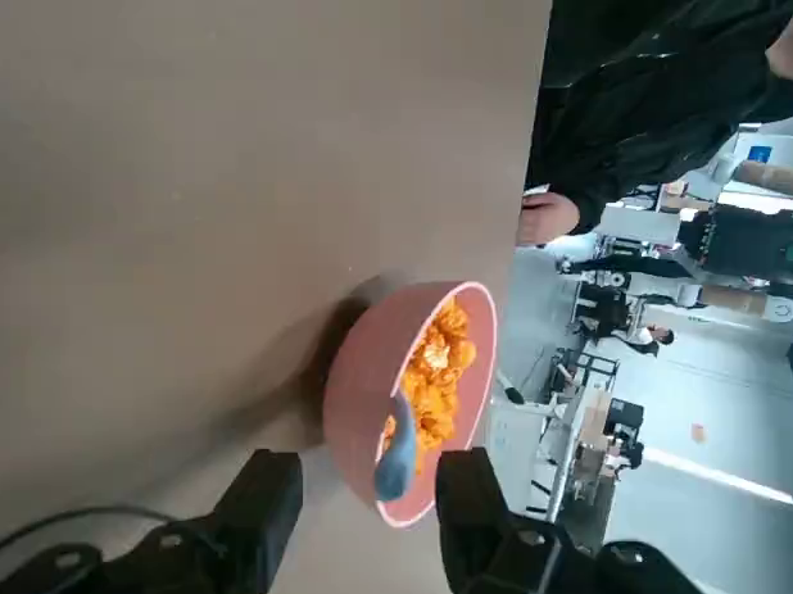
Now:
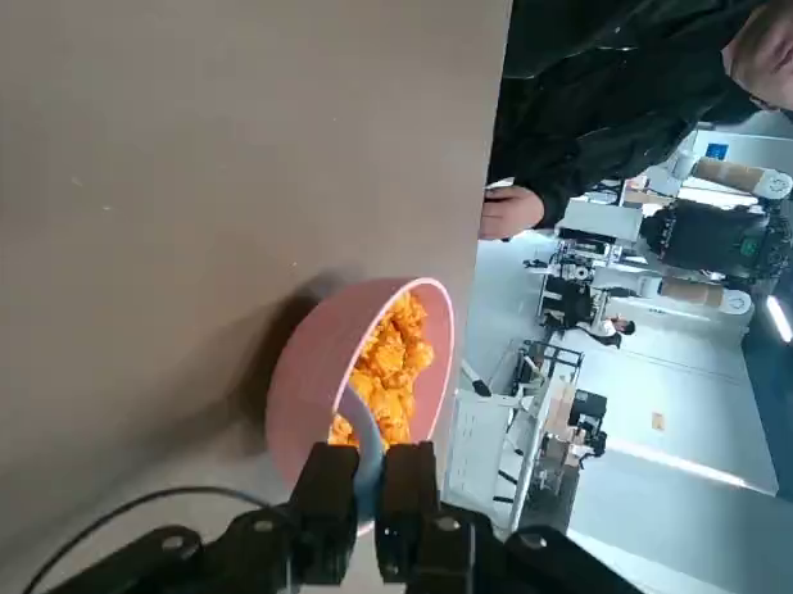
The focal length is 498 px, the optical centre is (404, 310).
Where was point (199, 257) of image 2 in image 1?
[269, 261]
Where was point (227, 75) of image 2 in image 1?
[297, 96]
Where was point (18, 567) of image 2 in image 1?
[118, 534]
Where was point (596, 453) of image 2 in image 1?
[632, 464]
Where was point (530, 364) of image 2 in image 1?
[563, 373]
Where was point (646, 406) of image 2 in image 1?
[685, 417]
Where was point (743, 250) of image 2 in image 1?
[789, 256]
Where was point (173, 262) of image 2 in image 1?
[248, 266]
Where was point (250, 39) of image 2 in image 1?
[317, 63]
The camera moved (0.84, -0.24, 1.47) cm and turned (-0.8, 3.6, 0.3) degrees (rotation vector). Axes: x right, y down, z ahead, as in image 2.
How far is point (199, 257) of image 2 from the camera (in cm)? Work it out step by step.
Match in image 1: (269, 261)
Lens distortion: small
With the camera's turn undone = (269, 261) rotated by (0.8, -3.6, -0.3) degrees = (234, 254)
Shift in x = 234 − 199 = 35 px
Pixels from centre = 234 − 404 = -170 px
Depth = (focal length × move right − pixels from centre × move ahead) ÷ shift = (498 × 0.84 − (-170) × 1.47) ÷ 35 = (418.32 − (-249.9)) ÷ 35 = 668.22 ÷ 35 = 19.1 cm
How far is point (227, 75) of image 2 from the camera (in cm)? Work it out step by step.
Match in image 1: (297, 96)
Lens distortion: small
With the camera's turn undone = (297, 96) rotated by (0.8, -3.6, -0.3) degrees = (262, 85)
Shift in x = 262 − 227 = 35 px
Pixels from centre = 262 − 404 = -142 px
Depth = (focal length × move right − pixels from centre × move ahead) ÷ shift = (498 × 0.84 − (-142) × 1.47) ÷ 35 = (418.32 − (-208.74)) ÷ 35 = 627.06 ÷ 35 = 17.9 cm
